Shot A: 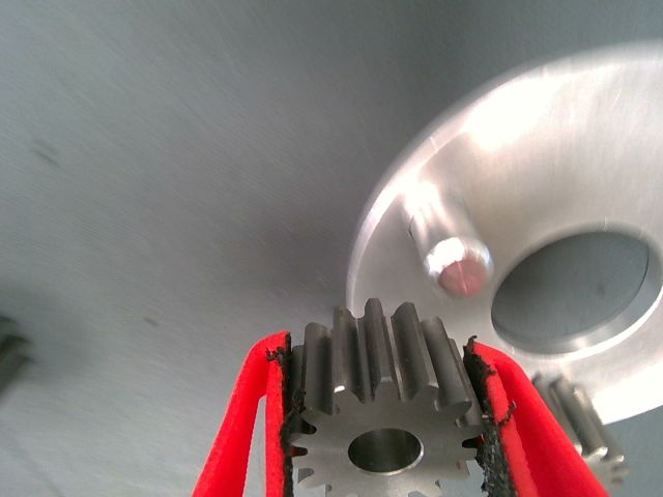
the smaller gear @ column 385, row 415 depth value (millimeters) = 76
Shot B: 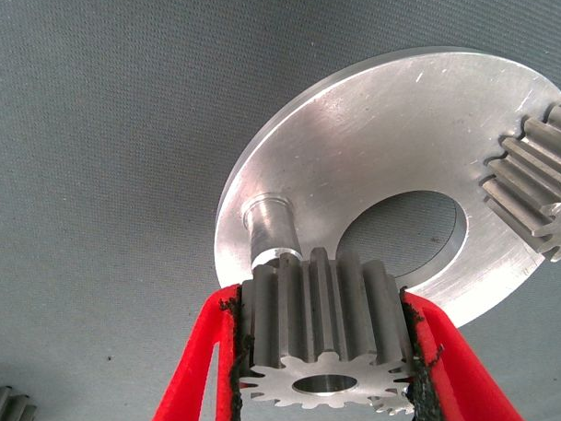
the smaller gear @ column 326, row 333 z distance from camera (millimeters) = 73
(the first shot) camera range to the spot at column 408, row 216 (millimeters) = 108
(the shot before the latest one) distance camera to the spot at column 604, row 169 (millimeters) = 101
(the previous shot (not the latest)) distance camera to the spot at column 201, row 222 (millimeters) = 116
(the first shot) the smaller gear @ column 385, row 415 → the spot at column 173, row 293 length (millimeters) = 84
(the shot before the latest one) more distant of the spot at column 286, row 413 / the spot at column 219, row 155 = spot at column 219, row 155
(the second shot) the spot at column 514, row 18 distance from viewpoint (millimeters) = 104
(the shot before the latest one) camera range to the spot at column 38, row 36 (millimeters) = 90
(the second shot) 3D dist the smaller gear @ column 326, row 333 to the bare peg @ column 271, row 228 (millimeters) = 41
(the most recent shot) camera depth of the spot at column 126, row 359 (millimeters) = 162
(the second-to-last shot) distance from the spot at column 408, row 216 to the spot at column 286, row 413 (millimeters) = 59
